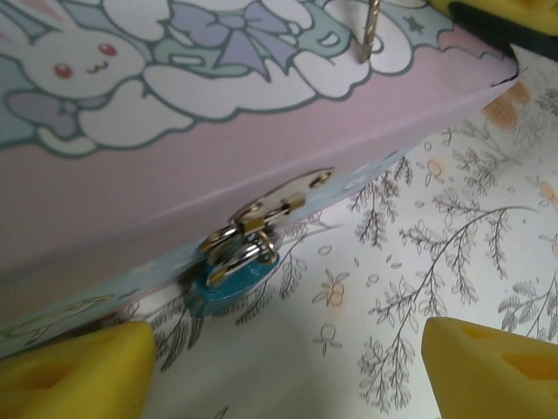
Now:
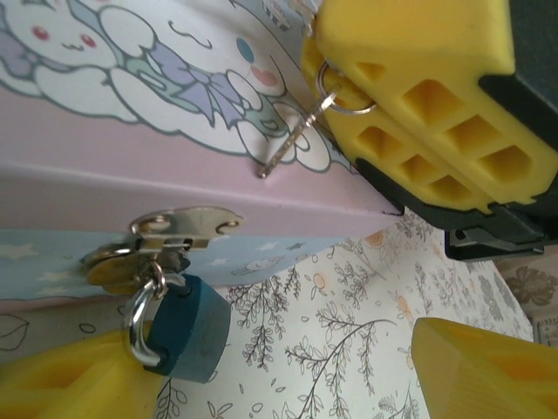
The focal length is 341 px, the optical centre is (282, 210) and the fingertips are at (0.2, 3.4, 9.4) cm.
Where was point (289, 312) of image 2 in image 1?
[401, 198]
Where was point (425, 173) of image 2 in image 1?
out of view
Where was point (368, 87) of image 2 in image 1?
out of view
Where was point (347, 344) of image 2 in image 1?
[471, 229]
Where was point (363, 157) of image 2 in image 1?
[455, 0]
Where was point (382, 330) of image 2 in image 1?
[517, 217]
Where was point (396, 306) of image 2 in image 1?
[537, 193]
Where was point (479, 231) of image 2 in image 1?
out of view
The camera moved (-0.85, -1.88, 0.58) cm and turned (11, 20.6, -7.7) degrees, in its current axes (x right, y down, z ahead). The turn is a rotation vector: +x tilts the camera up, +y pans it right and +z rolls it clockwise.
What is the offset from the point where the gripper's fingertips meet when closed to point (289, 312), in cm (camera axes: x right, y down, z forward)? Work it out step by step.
Same point in image 1: (401, 198)
Lens distortion: small
Corrected for the turn = (401, 198) rotated by (-11, -20.6, 7.7) degrees = (271, 271)
Shift in y = 271 - 312 = -41 px
Pixels from centre = 271 - 210 = 61 px
Depth = (focal length · move down - pixels from centre · move ahead) / shift = (341 · (-1.88) - 61 · 0.58) / (-41) = (-641.08 - 35.38) / (-41) = -676.46 / (-41) = 16.5 cm
Right of the camera = (x - centre x) · depth / focal length = (289 - 282) · 16.5 / 341 = 0.3 cm
Down from the camera = (y - centre y) · depth / focal length = (312 - 210) · 16.5 / 341 = 4.9 cm
Offset = (right, down, depth) - fingertips = (0.3, 4.9, 16.5) - (0.2, 3.4, 9.4) = (0.1, 1.5, 7.1) cm
Between the fingers? no
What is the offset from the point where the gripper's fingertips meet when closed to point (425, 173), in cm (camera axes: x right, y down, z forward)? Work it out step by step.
Same point in image 1: out of view, so can't triangulate
Depth ≈ 9.1 cm
Right of the camera = (x - centre x) · depth / focal length = (425 - 282) · 9.1 / 341 = 3.8 cm
Down from the camera = (y - centre y) · depth / focal length = (173 - 210) · 9.1 / 341 = -1.0 cm
Offset = (right, down, depth) - fingertips = (3.8, -1.0, 9.1) - (0.2, 3.4, 9.4) = (3.6, -4.4, -0.3) cm
Between the fingers? no
